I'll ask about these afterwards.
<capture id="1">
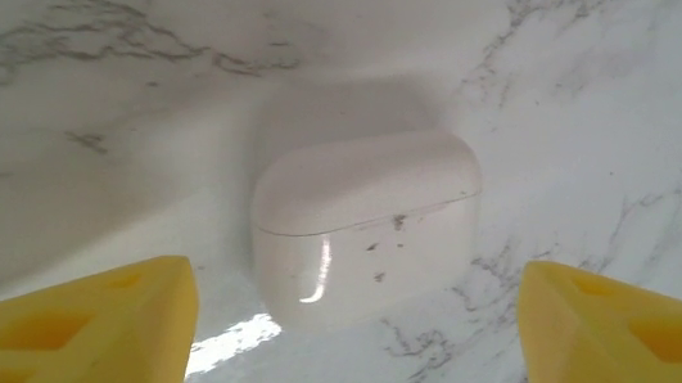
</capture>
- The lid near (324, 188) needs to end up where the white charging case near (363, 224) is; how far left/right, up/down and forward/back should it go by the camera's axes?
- right 0.8 cm, down 0.8 cm and forward 0.3 cm
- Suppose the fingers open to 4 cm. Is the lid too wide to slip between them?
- no
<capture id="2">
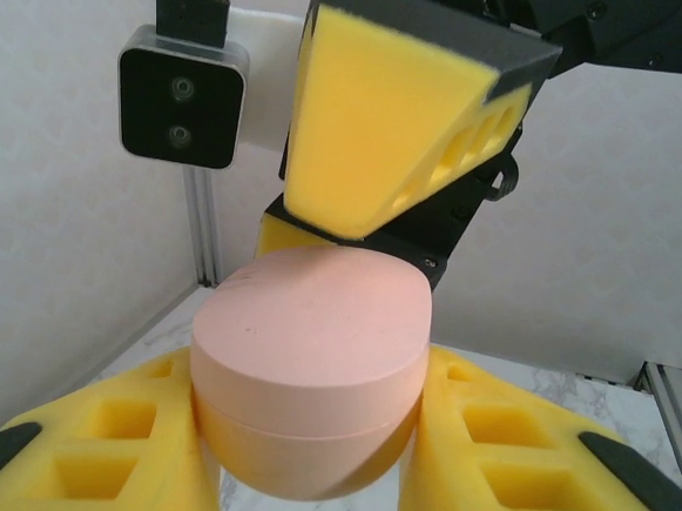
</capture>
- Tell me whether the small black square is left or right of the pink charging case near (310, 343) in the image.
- left
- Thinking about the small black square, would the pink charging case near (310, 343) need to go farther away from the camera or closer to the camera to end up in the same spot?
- farther
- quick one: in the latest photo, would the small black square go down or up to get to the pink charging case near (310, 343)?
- down
